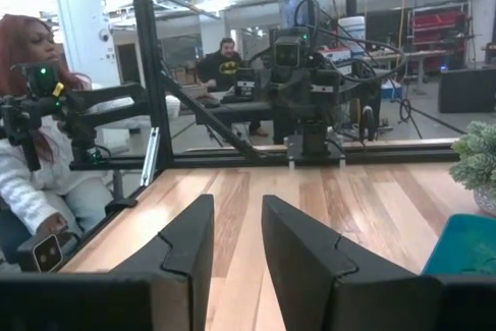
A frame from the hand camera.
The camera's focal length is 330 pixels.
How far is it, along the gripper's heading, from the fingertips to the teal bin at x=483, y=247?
7.2 inches
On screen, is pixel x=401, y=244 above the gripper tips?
no
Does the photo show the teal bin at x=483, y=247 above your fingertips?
no
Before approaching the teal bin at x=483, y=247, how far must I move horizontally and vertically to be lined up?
10.7 inches to the right / 6.1 inches down
